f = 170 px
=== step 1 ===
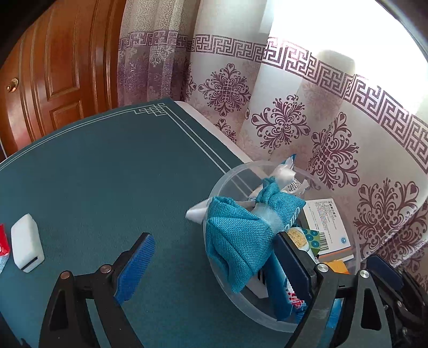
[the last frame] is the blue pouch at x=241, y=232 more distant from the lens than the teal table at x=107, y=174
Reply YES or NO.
NO
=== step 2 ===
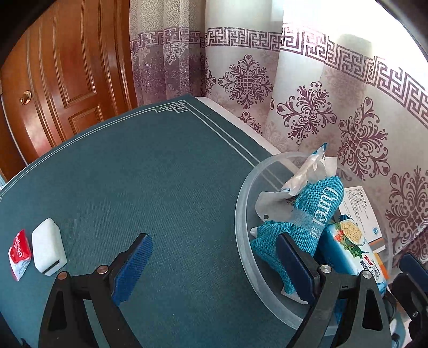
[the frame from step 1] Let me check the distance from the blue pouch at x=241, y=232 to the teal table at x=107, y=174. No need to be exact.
8 in
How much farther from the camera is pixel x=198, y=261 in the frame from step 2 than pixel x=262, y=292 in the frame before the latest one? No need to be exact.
1 in
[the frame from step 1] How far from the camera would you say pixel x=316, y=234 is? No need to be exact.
6 in
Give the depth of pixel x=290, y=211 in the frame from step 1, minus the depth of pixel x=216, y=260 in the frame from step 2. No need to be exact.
-1 in
